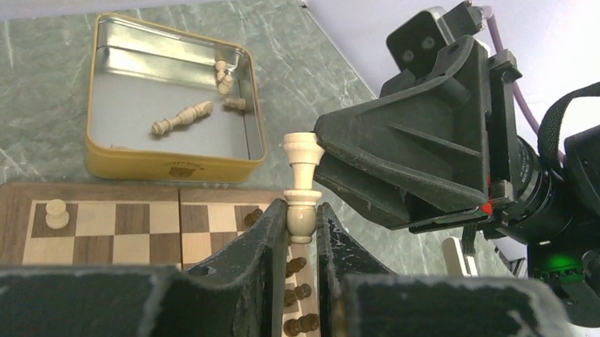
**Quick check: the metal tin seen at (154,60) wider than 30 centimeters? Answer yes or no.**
no

